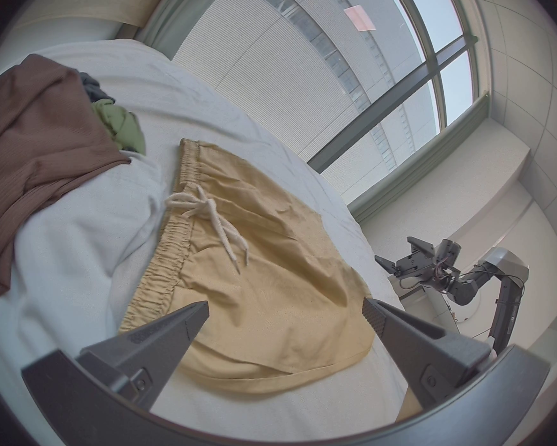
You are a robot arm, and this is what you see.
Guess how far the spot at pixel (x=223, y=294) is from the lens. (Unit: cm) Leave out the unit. 16.0
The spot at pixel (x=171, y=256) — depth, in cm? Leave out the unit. 13.8
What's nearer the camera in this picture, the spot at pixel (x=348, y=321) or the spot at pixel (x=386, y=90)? spot at pixel (x=348, y=321)
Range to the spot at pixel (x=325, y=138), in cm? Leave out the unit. 129.4
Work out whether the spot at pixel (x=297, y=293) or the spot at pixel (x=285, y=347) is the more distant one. spot at pixel (x=297, y=293)
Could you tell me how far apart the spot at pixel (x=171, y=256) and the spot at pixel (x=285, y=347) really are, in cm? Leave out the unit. 16.4
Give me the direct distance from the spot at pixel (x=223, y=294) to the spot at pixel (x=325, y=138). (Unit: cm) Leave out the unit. 145.7
